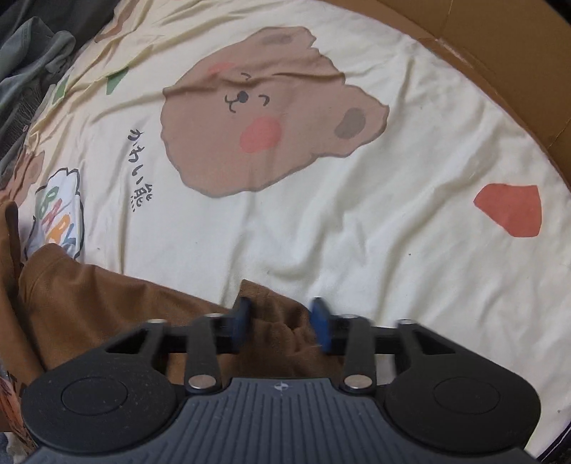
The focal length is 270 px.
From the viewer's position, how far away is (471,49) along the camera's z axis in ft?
0.671

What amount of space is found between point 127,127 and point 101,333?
21.1cm

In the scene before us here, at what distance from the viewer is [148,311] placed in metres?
0.149

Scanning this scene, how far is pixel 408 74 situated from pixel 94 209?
0.326 metres

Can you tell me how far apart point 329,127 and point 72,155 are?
0.304 m

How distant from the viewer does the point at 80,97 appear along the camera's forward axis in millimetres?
279

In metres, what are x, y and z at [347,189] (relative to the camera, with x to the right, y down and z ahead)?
(0.042, -0.037, 0.177)

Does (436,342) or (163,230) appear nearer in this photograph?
(436,342)

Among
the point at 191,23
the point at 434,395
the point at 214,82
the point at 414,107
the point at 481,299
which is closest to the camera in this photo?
the point at 434,395

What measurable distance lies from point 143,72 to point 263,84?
0.183m

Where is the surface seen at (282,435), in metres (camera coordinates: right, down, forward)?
(-0.001, 0.036, 0.041)

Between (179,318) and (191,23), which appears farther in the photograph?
(191,23)

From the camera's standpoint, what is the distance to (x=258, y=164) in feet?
0.631

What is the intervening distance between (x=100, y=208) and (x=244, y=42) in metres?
0.232

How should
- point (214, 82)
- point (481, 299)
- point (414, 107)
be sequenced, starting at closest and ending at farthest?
1. point (481, 299)
2. point (414, 107)
3. point (214, 82)

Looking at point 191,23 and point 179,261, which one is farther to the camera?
point 191,23

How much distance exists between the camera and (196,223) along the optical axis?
18.8 centimetres

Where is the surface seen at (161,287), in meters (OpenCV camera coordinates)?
(-0.077, 0.027, 0.153)

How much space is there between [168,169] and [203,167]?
0.034 metres

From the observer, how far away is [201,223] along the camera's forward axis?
0.188 metres

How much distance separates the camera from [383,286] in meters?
0.157

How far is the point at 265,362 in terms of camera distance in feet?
0.421

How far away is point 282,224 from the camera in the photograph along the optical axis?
0.582 ft
